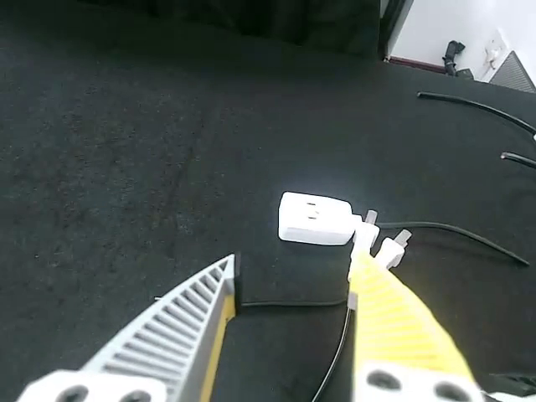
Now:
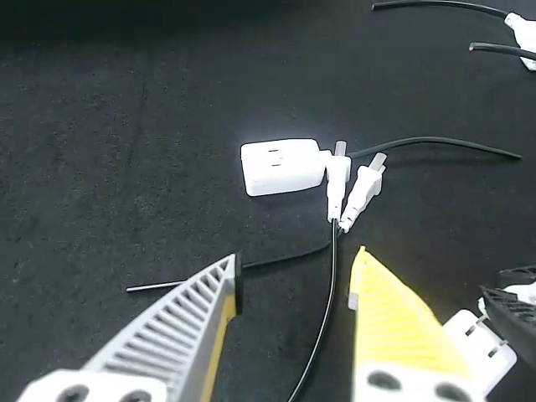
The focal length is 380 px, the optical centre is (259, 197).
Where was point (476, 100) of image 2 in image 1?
[498, 202]
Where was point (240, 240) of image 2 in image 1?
[265, 278]
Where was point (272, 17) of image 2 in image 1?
[328, 81]
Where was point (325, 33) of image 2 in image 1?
[373, 107]
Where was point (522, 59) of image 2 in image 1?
out of view
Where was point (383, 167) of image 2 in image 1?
[405, 243]
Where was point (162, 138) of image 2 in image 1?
[211, 166]
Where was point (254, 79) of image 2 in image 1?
[302, 133]
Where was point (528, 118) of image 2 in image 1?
out of view
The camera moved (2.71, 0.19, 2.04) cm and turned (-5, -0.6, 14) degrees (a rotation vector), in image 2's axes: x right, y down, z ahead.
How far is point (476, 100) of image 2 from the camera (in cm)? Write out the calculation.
Match in image 1: (498, 202)
Lens distortion: small
With the camera's turn undone = (498, 202) rotated by (5, 0.6, -14) degrees = (496, 110)
Shift in x = 496 − 476 = 20 px
Pixels from centre = 496 − 259 = 237 px
Depth = (focal length × move right − pixels from centre × move ahead) ÷ shift = (380 × 2.71 − 237 × 2.04) ÷ 20 = (1029.8 − 483.48) ÷ 20 = 546.32 ÷ 20 = 27.3 cm
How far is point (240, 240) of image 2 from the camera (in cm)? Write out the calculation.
Match in image 1: (265, 278)
Lens distortion: small
With the camera's turn undone = (265, 278) rotated by (5, 0.6, -14) degrees = (284, 240)
Shift in x = 284 − 240 = 44 px
Pixels from centre = 284 − 259 = 25 px
Depth = (focal length × move right − pixels from centre × move ahead) ÷ shift = (380 × 2.71 − 25 × 2.04) ÷ 44 = (1029.8 − 51) ÷ 44 = 978.8 ÷ 44 = 22.2 cm
